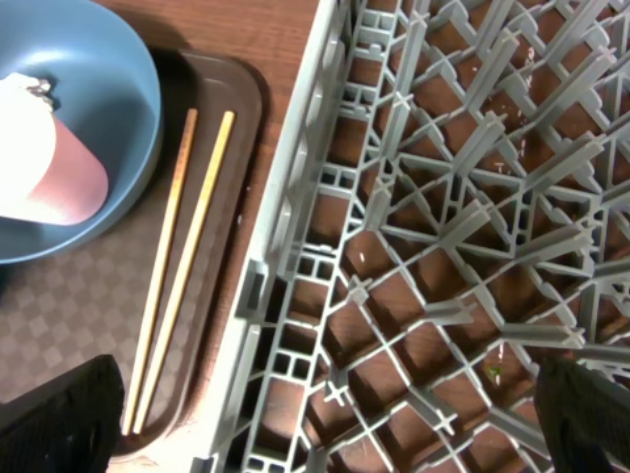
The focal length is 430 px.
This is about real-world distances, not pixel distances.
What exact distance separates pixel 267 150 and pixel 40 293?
0.199 meters

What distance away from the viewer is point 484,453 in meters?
0.277

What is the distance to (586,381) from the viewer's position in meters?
0.078

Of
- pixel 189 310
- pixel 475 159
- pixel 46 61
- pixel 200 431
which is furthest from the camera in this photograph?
pixel 46 61

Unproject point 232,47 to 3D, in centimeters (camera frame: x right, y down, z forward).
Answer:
(-6.8, -15.6, 35.1)

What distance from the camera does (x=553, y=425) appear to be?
88 millimetres

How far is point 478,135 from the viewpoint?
0.245 meters

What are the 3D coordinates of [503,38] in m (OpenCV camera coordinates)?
(0.107, -0.112, 0.238)

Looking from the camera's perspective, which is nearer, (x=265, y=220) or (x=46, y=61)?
(x=265, y=220)

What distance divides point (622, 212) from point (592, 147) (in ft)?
0.352

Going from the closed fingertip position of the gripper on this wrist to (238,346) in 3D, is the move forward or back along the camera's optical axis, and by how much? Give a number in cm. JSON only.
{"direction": "forward", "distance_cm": 10.8}

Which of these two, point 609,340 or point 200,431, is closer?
point 200,431

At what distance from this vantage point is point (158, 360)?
293 mm

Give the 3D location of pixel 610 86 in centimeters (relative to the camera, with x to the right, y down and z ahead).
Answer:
(22.1, -11.2, 31.1)

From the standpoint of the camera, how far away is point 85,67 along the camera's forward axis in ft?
1.124

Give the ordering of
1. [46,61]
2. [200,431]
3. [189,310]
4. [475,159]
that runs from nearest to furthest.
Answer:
[200,431], [475,159], [189,310], [46,61]

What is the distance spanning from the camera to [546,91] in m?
0.321

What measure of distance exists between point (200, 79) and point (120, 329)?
7.94 inches

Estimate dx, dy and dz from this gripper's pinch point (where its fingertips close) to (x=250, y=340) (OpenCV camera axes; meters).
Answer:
(-0.034, 0.019, 0.126)

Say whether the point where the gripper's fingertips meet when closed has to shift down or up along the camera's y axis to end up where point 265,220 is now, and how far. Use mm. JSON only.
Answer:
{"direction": "up", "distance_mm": 43}

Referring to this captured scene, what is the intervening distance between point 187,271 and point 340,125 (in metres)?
0.158

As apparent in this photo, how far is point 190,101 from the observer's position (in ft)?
1.115

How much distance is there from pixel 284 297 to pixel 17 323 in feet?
0.652

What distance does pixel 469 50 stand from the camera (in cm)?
32.3

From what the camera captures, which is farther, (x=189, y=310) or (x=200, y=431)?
(x=189, y=310)

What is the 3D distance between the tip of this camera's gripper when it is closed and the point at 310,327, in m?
0.195

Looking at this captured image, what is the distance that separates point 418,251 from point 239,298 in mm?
145
